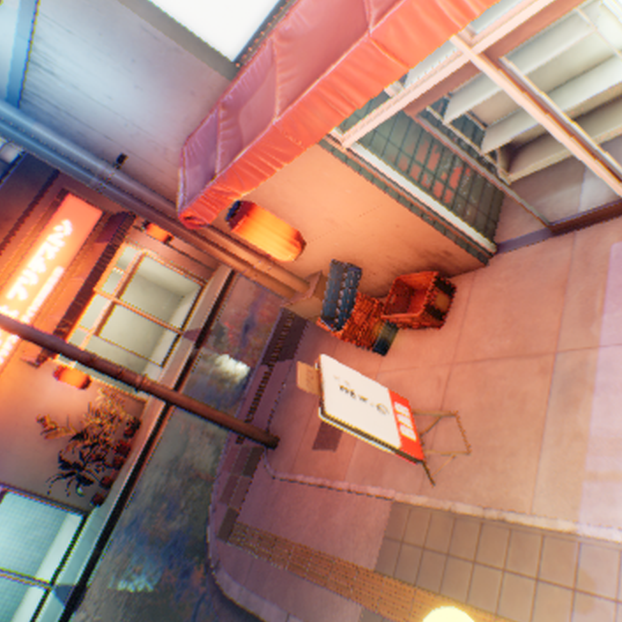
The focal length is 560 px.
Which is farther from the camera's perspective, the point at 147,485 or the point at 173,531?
the point at 147,485

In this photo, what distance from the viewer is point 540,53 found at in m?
5.61

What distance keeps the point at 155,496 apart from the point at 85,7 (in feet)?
37.3

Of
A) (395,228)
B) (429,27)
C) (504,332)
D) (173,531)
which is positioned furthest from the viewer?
(173,531)

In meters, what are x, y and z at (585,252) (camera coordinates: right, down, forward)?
(2.89, -0.62, 5.63)

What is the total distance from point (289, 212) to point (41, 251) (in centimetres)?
1243

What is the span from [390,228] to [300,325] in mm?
4577

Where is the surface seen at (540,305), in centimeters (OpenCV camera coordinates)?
(247, -7, 587)

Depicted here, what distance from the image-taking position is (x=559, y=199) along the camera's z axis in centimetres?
635

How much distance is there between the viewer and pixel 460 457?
19.4ft

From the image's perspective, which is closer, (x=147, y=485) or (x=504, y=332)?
(x=504, y=332)

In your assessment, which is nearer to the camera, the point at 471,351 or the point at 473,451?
the point at 473,451

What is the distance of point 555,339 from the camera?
5.48m

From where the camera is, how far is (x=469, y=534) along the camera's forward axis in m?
5.37

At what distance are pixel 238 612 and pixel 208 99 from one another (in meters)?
6.95

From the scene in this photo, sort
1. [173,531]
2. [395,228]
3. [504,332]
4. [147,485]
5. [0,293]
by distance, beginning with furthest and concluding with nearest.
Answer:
[0,293] → [147,485] → [173,531] → [395,228] → [504,332]

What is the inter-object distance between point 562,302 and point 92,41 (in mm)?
5562

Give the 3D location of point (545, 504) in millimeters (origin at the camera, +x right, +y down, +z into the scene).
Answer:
(1997, 1609, 4815)

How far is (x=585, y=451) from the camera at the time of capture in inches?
184

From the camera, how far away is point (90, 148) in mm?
7930

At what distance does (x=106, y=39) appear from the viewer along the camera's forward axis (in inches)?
224

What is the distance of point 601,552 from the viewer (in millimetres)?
4233

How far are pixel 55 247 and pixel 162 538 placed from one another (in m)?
9.49
